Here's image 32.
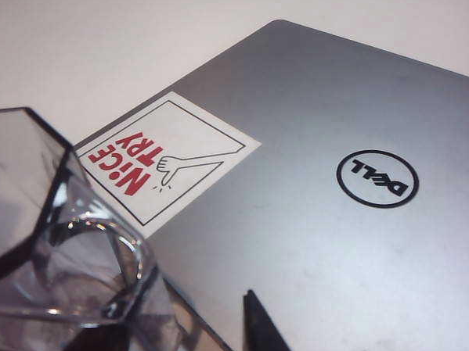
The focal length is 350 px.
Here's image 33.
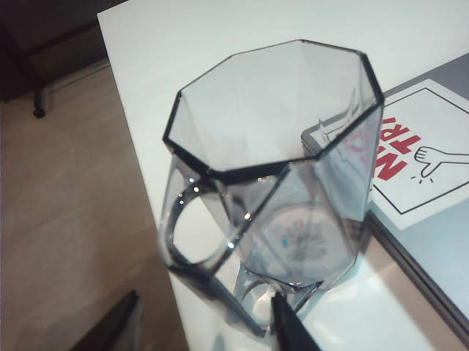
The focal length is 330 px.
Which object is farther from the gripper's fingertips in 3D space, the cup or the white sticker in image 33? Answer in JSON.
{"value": "cup"}
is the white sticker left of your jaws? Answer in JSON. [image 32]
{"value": true}
